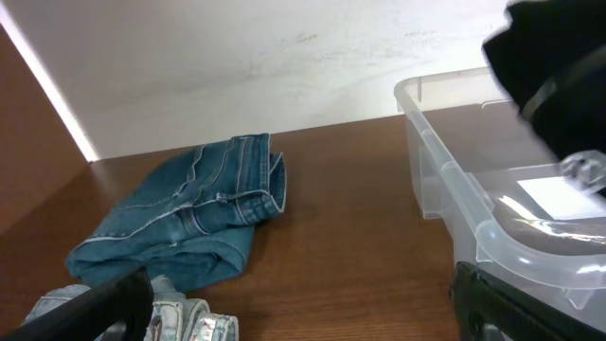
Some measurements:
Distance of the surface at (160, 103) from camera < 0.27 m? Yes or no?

No

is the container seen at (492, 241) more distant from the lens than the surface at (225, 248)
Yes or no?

No

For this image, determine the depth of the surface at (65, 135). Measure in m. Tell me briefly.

The scene depth at the surface at (65, 135) is 0.64 m.

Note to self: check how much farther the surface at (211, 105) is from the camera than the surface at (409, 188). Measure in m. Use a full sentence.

The extra depth of the surface at (211, 105) over the surface at (409, 188) is 0.22 m.

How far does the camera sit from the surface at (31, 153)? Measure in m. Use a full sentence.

The distance between the lens and the surface at (31, 153) is 0.57 m.

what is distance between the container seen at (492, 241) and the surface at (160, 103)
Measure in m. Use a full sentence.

The distance separating the container seen at (492, 241) and the surface at (160, 103) is roughly 0.64 m.

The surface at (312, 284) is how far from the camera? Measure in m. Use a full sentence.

The estimated depth of the surface at (312, 284) from the camera is 0.30 m.

